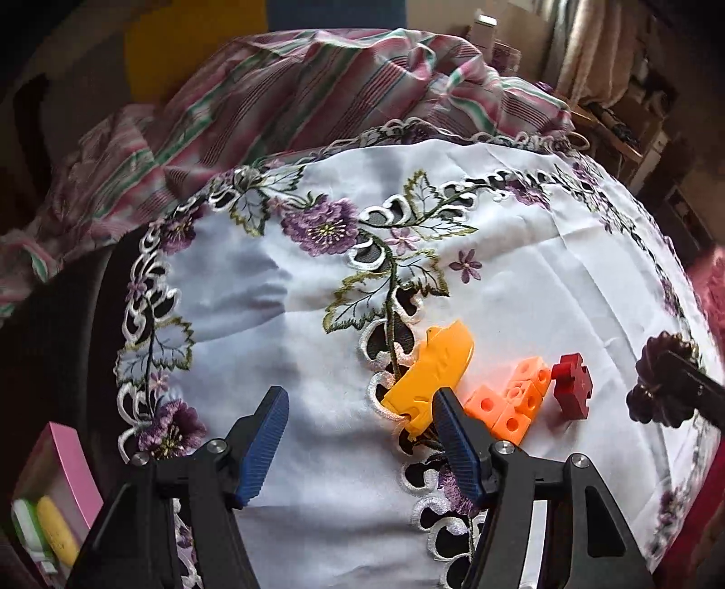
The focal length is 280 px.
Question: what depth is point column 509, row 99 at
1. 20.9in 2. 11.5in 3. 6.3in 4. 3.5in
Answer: 2. 11.5in

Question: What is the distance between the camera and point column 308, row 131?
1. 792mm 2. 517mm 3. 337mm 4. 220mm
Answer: 3. 337mm

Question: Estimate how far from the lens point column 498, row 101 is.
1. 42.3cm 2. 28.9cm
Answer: 2. 28.9cm

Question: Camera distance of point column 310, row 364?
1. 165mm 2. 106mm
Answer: 1. 165mm

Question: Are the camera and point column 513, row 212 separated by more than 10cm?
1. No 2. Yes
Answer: 2. Yes

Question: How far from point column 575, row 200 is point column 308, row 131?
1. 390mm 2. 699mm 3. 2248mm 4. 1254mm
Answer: 1. 390mm

